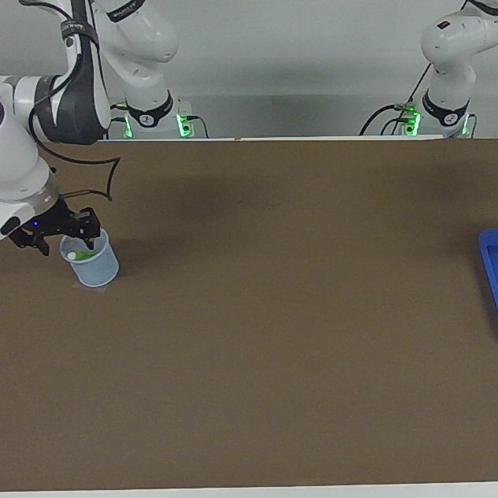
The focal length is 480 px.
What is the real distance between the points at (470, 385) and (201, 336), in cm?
51.0
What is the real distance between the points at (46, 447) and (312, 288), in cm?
54.7
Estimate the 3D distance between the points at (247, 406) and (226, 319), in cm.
17.4
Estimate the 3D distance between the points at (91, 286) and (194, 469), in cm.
42.2
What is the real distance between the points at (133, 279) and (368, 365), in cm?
50.6
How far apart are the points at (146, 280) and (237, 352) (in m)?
0.25
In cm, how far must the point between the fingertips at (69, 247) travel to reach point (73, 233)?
8.0
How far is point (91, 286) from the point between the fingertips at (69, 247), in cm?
11.3
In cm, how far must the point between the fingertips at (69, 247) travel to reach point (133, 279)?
14.5
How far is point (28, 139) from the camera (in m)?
0.66
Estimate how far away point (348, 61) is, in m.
1.79
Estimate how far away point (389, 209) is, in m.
1.12
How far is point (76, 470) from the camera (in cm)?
79.1
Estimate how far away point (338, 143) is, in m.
1.24
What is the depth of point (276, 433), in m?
0.83
